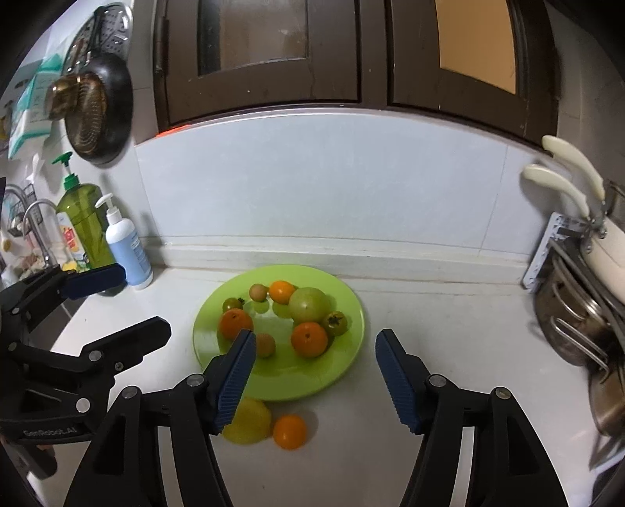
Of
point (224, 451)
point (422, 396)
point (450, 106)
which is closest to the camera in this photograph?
point (422, 396)

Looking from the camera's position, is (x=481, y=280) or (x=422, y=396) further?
(x=481, y=280)

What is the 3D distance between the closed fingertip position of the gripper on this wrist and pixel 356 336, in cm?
15.3

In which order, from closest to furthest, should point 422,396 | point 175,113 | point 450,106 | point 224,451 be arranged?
point 422,396 < point 224,451 < point 450,106 < point 175,113

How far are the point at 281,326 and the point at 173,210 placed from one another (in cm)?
27.4

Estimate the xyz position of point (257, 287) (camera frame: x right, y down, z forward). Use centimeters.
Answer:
(-8.1, 2.7, 32.6)

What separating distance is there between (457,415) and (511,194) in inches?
14.57

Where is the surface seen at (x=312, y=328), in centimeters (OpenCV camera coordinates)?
(-0.4, 6.5, 25.3)

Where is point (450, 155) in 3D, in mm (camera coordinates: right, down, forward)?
(178, -149, 259)

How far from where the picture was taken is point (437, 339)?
10.95 inches

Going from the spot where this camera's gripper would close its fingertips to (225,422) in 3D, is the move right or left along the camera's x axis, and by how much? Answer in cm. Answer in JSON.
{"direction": "left", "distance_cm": 3.3}

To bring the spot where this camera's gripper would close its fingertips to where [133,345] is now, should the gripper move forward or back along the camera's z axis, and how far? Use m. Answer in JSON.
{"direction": "back", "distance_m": 0.041}

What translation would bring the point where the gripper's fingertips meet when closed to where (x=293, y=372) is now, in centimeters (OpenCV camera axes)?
(-2.5, 7.6, 11.4)

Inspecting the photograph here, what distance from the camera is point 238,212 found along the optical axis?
1.149 feet

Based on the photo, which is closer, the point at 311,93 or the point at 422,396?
the point at 422,396

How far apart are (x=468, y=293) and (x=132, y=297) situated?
59.1 cm

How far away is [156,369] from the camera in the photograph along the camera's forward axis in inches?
9.55

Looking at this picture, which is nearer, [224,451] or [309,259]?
[224,451]

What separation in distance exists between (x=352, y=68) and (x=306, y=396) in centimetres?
42.9

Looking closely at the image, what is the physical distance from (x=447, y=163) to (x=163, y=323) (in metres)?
0.35

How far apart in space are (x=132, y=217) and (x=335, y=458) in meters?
0.52

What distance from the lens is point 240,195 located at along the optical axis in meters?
0.33

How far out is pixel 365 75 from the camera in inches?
10.18

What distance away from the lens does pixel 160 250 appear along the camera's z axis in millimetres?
398

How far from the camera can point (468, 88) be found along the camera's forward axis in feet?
0.77

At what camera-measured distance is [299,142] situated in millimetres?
278

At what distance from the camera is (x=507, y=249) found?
325mm
